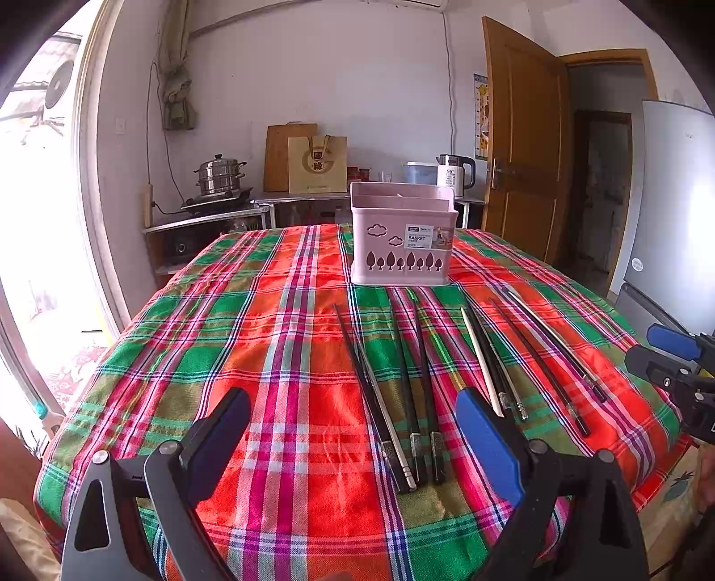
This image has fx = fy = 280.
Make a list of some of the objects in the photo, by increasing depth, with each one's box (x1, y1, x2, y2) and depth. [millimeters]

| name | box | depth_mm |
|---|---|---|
| plaid tablecloth | [36, 225, 685, 581] | 138 |
| black chopstick | [388, 295, 428, 486] | 145 |
| black chopstick | [333, 304, 412, 494] | 164 |
| black chopstick | [413, 303, 446, 484] | 168 |
| white chopstick | [461, 307, 505, 417] | 199 |
| black chopstick | [502, 288, 608, 403] | 206 |
| black chopstick | [465, 301, 516, 421] | 225 |
| pink plastic basket | [351, 182, 458, 286] | 355 |
| electric kettle | [437, 154, 476, 197] | 1194 |
| beige paper bag | [288, 135, 347, 194] | 1286 |
| clear plastic container | [403, 161, 438, 185] | 1409 |
| wooden cutting board | [263, 123, 318, 192] | 1471 |

